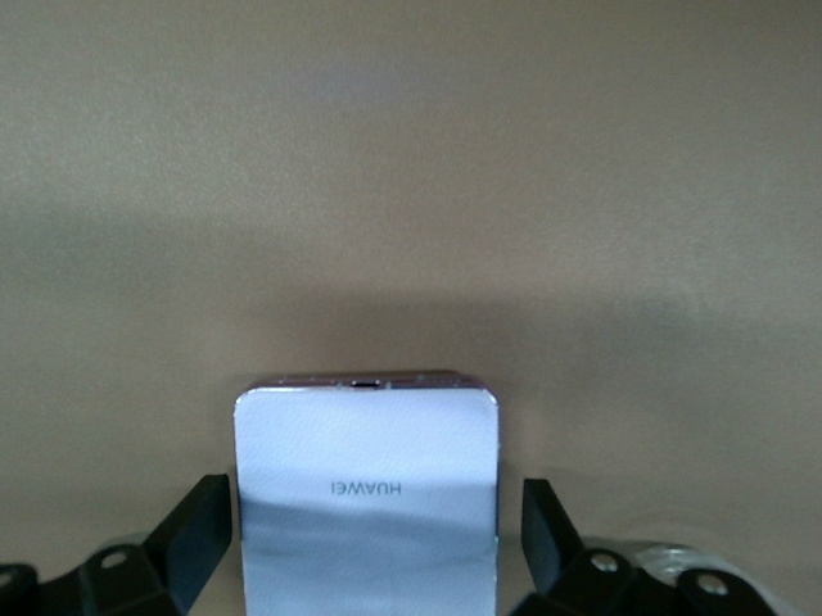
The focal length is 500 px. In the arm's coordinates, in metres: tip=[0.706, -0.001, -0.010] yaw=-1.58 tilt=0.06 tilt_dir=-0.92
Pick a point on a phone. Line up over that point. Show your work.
Phone: pixel (366, 471)
Where the gripper would land: (381, 490)
Gap right in the image ≈ -0.003 m
Gap up in the image ≈ 0.016 m
Image right, in the arm's axes = (cos(yaw), sin(yaw)) = (cos(-1.58), sin(-1.58)) = (-0.009, -1.000)
Image up, in the arm's axes = (-sin(yaw), cos(yaw)) = (1.000, -0.009)
Move = gap right * image right + gap up * image up = -0.003 * (-0.009, -1.000) + 0.016 * (1.000, -0.009) = (0.016, 0.003) m
New position = tip + move = (0.706, -0.001) + (0.016, 0.003) = (0.722, 0.002) m
Distance to move = sqrt(0.016^2 + 0.003^2) = 0.016 m
Already lined up (within 0.02 m)? 0.016 < 0.02, so yes
